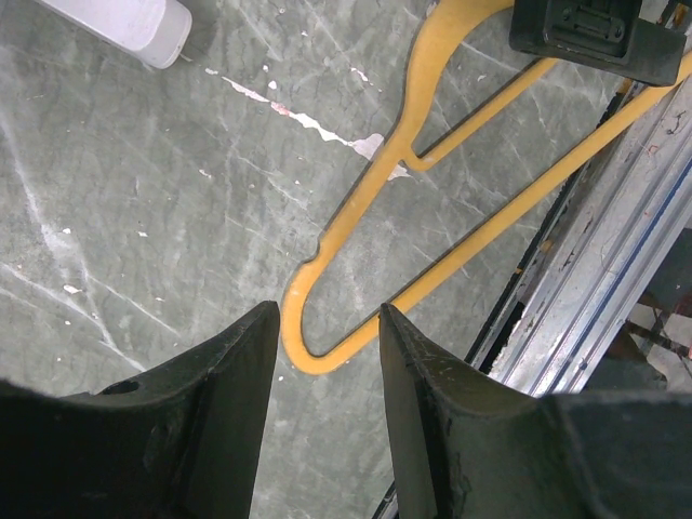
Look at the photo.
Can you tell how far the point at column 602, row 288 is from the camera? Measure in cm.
Approximately 31 centimeters.
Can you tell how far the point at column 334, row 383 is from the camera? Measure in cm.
Approximately 28 centimeters.
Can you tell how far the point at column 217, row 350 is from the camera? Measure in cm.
Approximately 10 centimeters.
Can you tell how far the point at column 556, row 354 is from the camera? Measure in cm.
Approximately 32 centimeters.
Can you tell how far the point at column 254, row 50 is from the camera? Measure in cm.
Approximately 22 centimeters.
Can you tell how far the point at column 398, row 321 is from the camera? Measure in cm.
Approximately 13 centimeters.
